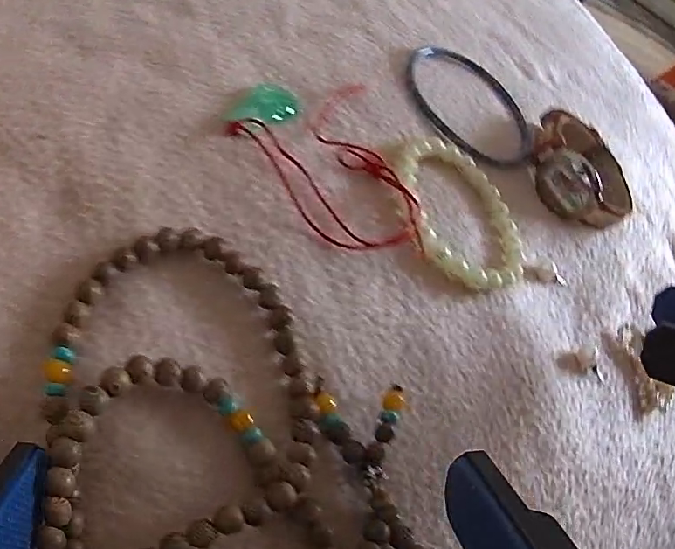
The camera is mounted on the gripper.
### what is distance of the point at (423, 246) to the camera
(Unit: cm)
17.4

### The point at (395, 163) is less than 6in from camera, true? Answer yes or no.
no

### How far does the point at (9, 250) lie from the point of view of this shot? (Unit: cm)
12.0

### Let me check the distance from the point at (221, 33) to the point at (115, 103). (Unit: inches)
2.4

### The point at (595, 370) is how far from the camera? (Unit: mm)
194

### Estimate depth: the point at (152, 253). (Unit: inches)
5.3

